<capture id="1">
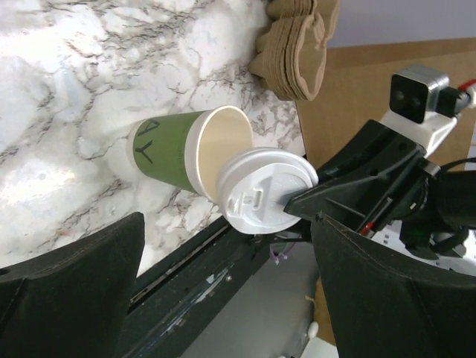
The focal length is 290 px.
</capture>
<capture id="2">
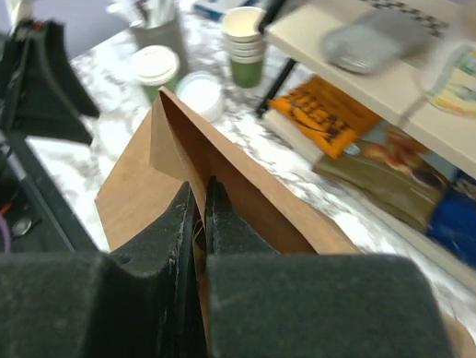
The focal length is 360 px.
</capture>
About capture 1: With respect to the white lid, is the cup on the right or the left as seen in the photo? left
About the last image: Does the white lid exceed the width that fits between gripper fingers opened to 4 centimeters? yes
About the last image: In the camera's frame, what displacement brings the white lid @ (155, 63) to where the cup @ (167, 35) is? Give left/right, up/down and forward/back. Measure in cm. right: 1.9; up: 5.9; forward: 2.4
